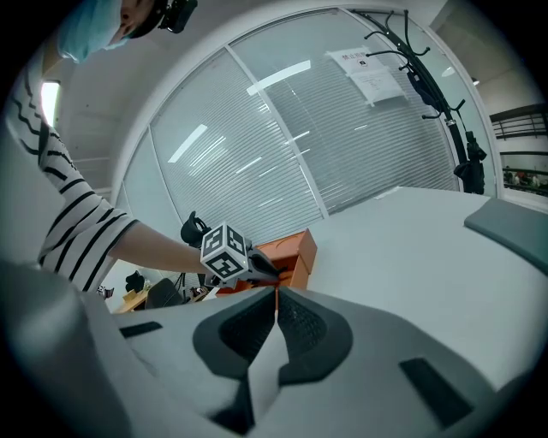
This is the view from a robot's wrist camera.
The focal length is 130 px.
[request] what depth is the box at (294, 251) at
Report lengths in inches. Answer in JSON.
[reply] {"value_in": 13.4}
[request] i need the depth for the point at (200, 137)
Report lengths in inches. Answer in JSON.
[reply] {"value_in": 30.7}
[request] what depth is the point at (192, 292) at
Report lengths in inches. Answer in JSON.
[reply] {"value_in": 29.3}
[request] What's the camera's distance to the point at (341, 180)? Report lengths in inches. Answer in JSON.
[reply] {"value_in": 26.4}
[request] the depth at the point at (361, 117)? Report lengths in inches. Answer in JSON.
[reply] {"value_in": 21.3}
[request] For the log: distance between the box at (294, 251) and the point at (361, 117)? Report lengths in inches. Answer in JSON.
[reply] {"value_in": 32.6}
